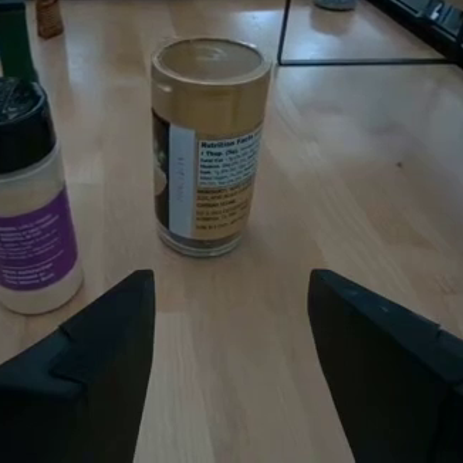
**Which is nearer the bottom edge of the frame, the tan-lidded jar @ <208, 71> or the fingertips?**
the fingertips

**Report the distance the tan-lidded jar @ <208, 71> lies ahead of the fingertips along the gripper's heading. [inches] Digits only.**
5.4

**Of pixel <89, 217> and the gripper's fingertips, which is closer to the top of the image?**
pixel <89, 217>

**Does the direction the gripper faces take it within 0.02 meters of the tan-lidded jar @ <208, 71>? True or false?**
false

